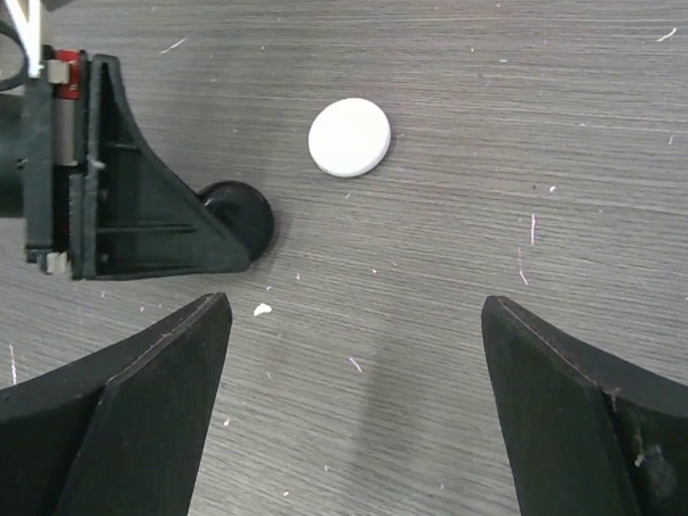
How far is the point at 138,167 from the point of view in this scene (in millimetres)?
242

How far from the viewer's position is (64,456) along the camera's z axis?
0.236 ft

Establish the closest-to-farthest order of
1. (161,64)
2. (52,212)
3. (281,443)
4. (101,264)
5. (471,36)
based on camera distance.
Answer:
(52,212), (101,264), (281,443), (471,36), (161,64)

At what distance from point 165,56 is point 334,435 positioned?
316mm

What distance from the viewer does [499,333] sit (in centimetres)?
13.2

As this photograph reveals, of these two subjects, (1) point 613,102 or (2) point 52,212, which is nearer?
(2) point 52,212

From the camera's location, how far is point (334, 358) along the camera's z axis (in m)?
0.272

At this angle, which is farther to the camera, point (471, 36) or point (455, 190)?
point (471, 36)

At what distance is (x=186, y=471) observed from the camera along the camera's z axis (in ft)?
0.393

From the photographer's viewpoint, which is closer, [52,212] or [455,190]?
[52,212]

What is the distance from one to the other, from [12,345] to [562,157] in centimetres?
36.0

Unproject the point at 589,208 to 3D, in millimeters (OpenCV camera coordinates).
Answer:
(124, -25, 257)

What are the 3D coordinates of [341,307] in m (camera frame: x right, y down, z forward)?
(-0.001, 0.026, 0.282)

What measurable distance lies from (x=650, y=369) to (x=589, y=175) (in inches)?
3.92

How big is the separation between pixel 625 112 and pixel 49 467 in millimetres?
294

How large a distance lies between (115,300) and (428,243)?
0.200 m

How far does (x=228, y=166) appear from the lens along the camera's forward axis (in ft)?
1.127

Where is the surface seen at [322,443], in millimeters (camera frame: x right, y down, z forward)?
(-10, 91, 259)

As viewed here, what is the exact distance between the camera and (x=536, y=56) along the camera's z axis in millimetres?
298

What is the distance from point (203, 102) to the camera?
1.224ft

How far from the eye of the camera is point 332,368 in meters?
0.271

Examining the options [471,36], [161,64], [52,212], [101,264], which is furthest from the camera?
[161,64]

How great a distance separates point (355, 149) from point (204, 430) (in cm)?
19.9
